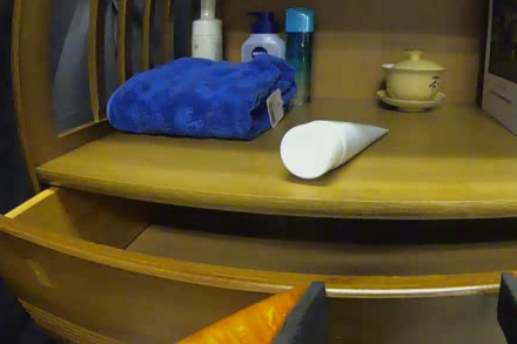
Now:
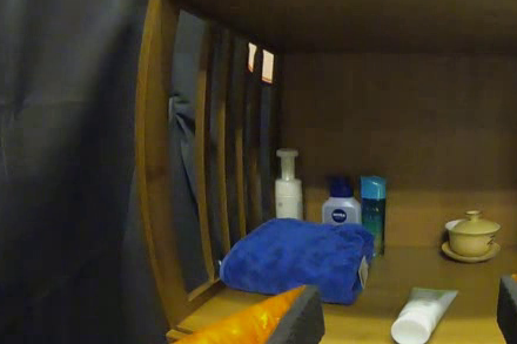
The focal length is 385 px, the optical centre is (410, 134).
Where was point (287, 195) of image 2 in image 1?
[204, 35]
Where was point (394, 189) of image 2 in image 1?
[325, 28]
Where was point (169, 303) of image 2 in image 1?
[30, 130]
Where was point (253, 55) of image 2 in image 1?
out of view
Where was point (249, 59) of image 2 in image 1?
out of view
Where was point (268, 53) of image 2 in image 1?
out of view
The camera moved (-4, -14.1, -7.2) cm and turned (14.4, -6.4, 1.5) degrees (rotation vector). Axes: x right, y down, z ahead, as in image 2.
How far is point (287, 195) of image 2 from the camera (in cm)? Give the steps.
In image 1: (204, 35)
Lens distortion: too large to triangulate
Depth by eye ≈ 62.3 cm
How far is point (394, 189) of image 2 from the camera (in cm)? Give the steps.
In image 1: (325, 28)
Lens distortion: too large to triangulate
Depth by eye ≈ 67.5 cm
